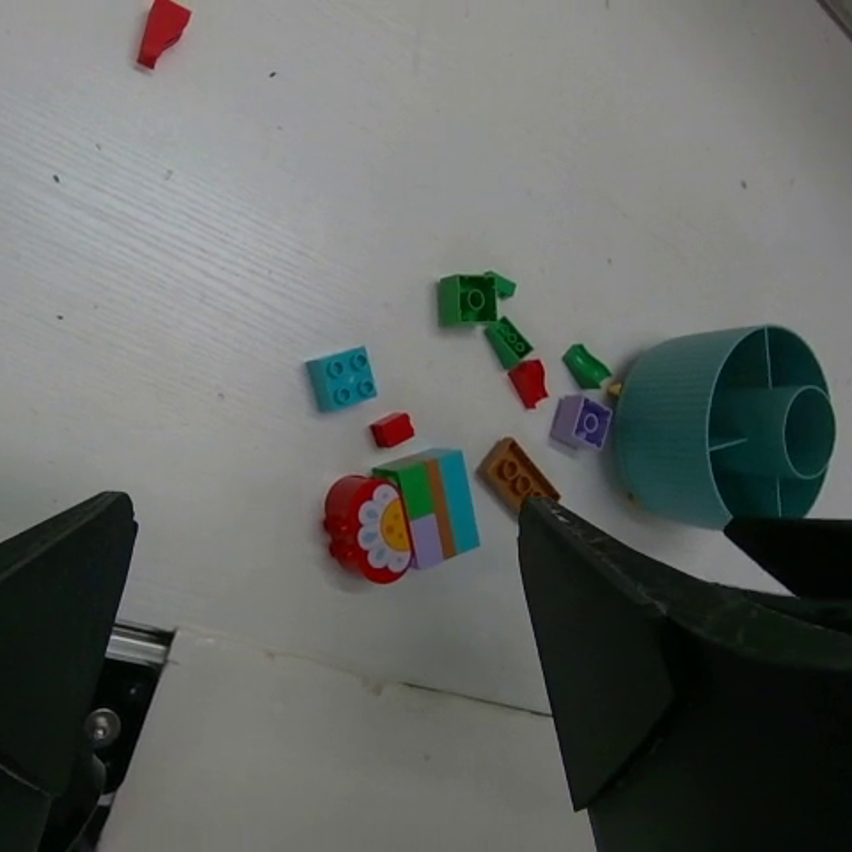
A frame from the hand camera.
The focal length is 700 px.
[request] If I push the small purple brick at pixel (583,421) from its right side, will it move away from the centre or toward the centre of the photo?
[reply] toward the centre
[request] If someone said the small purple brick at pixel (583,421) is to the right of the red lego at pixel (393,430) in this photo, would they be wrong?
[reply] no
